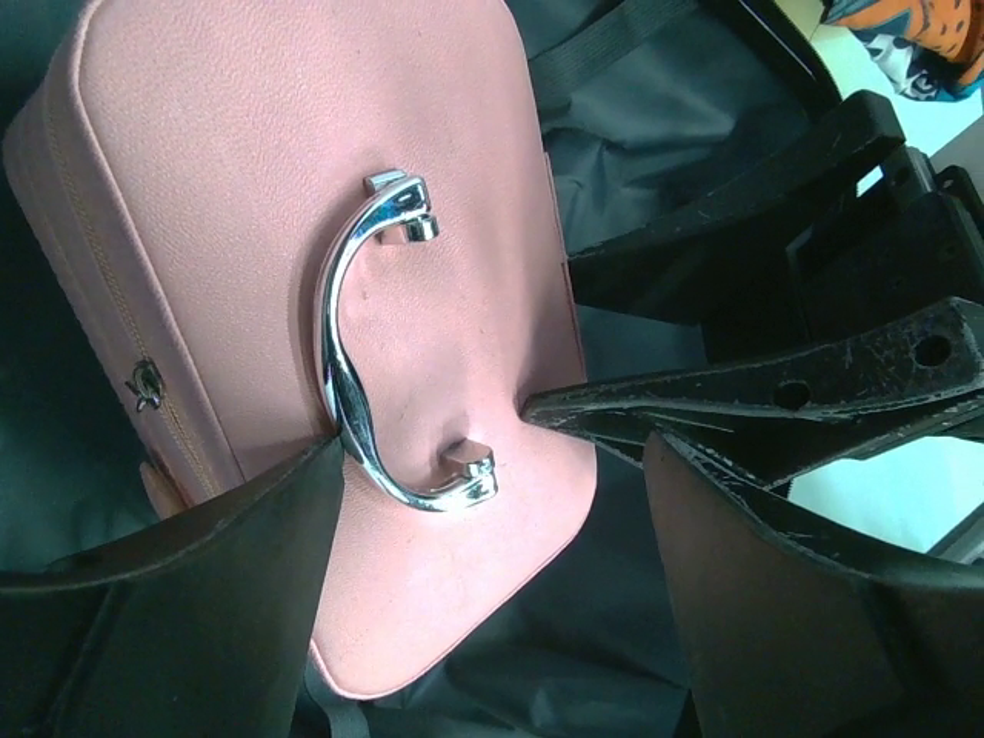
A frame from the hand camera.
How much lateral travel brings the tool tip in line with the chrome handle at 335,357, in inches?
It comes to 1.4 in left.
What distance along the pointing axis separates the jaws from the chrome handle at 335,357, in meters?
0.011 m or so.
